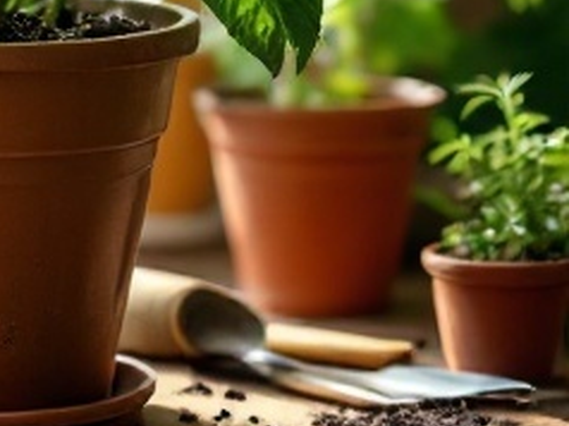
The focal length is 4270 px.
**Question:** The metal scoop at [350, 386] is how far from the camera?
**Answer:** 1.84 m

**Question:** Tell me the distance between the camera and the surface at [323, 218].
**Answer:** 2.01 m

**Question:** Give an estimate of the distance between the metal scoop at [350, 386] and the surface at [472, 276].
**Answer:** 0.08 m

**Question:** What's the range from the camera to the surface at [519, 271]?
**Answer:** 1.86 m

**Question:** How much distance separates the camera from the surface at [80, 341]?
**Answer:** 1.74 m

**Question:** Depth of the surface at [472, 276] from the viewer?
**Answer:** 1.87 m

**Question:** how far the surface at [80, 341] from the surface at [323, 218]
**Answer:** 0.29 m

